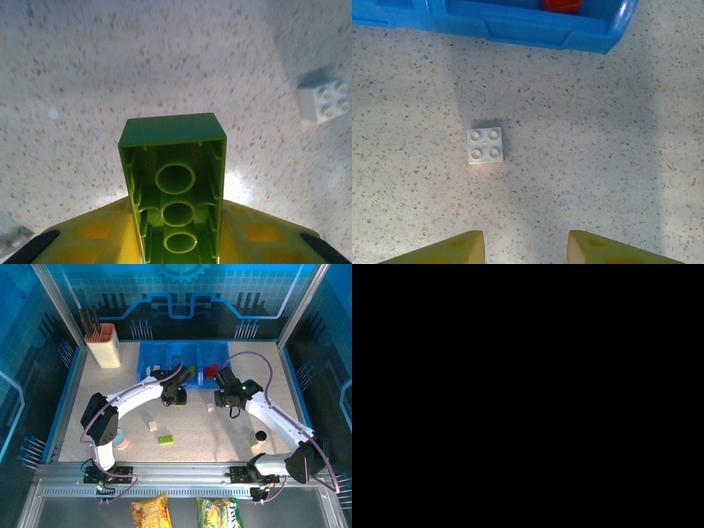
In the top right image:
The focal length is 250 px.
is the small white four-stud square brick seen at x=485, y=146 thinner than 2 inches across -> Yes
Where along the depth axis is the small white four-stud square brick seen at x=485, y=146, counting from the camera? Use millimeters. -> Approx. 230 millimeters
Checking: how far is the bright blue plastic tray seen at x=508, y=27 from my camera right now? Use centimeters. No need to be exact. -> Approx. 21 centimeters
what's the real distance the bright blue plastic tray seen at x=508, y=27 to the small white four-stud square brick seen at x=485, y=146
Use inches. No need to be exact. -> Approx. 4 inches
